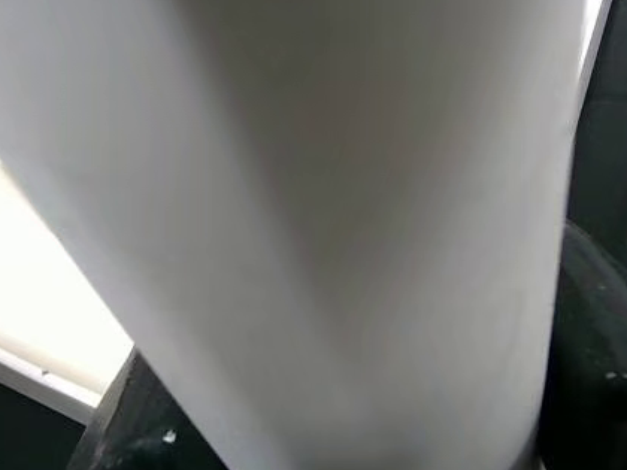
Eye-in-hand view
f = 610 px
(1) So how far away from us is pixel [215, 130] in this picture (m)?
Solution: Around 0.051 meters
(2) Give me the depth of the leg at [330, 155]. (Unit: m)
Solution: Around 0.053 meters
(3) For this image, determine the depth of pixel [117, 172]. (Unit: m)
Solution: Around 0.054 meters
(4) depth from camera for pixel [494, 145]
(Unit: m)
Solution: Around 0.057 meters
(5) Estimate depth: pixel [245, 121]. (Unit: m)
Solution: Around 0.051 meters
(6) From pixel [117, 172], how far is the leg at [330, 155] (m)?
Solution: Around 0.019 meters
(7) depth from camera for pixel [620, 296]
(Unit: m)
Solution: Around 0.063 meters
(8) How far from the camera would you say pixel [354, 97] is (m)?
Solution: Around 0.051 meters
